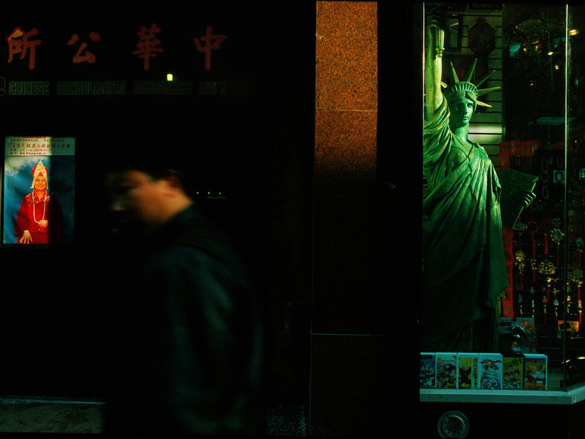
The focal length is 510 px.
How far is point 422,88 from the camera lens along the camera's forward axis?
13.2 ft

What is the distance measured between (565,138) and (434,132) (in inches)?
45.2

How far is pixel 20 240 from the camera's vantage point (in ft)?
15.9

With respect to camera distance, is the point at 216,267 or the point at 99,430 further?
the point at 99,430

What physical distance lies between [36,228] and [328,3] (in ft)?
11.1

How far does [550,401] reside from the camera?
4.11 metres

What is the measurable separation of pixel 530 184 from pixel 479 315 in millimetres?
1176

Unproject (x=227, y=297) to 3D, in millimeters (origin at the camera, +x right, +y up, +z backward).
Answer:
(-271, -324, -2121)

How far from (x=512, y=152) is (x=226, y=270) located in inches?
124

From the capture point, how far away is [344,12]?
398 cm

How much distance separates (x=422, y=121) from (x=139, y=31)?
2.80 m

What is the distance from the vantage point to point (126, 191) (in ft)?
7.48

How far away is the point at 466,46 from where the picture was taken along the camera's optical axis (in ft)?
14.1

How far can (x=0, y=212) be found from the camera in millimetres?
4860

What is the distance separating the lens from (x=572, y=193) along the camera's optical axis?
4.39 meters

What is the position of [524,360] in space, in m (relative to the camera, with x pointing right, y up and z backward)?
(1.91, -1.16, -4.26)

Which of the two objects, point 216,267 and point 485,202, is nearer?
point 216,267

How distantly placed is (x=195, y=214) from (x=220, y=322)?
48 cm

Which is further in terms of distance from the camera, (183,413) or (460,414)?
(460,414)

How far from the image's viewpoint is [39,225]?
4.85 metres

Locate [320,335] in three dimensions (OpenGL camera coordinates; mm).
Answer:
(209, -890, -3907)
